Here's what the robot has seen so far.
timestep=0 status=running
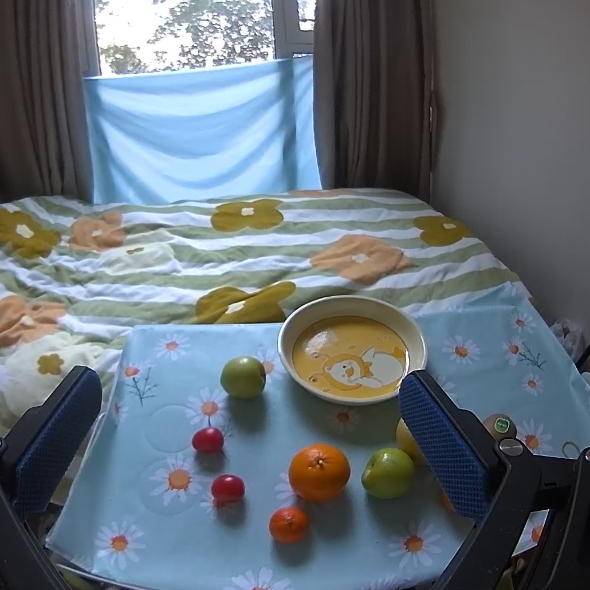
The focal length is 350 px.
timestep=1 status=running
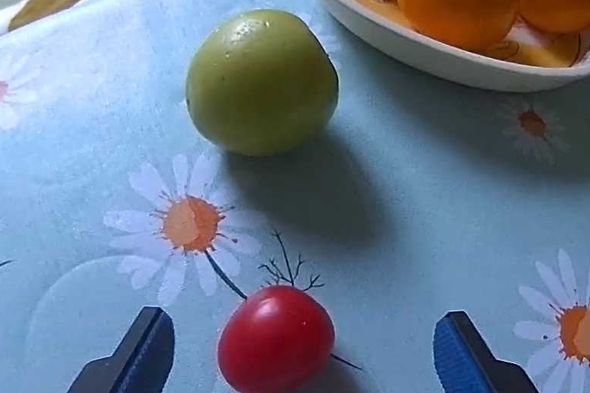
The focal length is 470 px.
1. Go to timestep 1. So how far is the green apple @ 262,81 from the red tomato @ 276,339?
That's roughly 80 mm.
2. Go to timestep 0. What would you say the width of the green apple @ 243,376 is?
Maybe 54 mm.
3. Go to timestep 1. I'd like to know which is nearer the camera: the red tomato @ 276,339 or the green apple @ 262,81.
The red tomato is closest.
